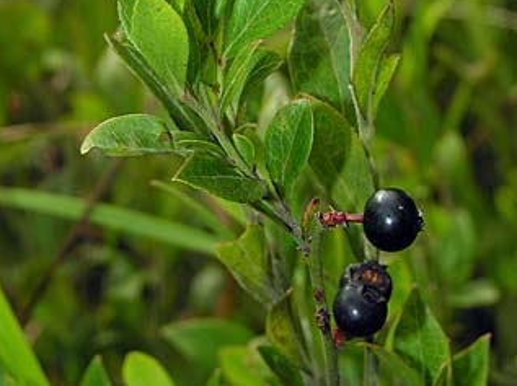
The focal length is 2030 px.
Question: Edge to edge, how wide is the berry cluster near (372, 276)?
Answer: 0.9 centimeters.

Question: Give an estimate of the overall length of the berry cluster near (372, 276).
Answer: 1.9 centimeters.

